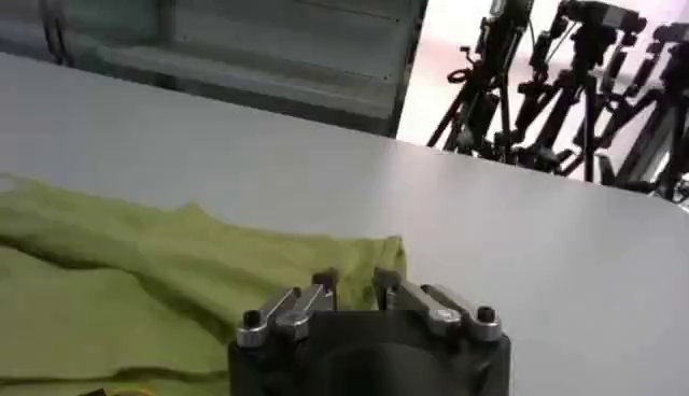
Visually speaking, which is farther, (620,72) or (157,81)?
(157,81)

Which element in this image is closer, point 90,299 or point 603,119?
point 90,299

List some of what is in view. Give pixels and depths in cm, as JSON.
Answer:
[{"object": "cloth", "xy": [160, 280], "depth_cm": 22.5}]

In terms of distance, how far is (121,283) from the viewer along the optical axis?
0.220 m

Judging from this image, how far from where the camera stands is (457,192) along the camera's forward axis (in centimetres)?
42.3

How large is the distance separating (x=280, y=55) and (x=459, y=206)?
3.816 feet

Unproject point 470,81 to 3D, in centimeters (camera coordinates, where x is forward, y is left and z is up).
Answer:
(106.2, -36.5, 37.0)

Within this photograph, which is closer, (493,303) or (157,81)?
(493,303)

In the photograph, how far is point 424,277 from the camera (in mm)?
274

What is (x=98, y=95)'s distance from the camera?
509mm

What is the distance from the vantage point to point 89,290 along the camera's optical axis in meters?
0.211

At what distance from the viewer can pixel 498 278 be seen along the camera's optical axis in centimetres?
29.0

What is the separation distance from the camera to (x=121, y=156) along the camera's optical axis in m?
0.359

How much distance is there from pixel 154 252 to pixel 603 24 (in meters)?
1.221

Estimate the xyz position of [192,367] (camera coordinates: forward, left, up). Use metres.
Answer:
(0.178, 0.079, -0.082)

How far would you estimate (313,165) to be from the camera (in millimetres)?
420

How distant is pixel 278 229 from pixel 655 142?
4.239 ft
